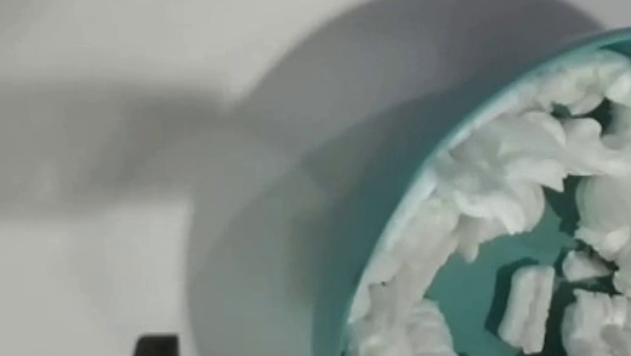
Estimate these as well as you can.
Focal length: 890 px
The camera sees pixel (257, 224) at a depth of 277 millimeters.
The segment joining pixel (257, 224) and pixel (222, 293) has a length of 25 millimeters.
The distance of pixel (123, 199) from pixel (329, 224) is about 66 millimeters.
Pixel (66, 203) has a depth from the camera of 255 millimeters.
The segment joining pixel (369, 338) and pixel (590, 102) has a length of 96 millimeters.
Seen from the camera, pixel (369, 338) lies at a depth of 281 millimeters.
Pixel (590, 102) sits 270 millimeters from the camera.
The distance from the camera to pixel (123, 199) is 261 millimeters.
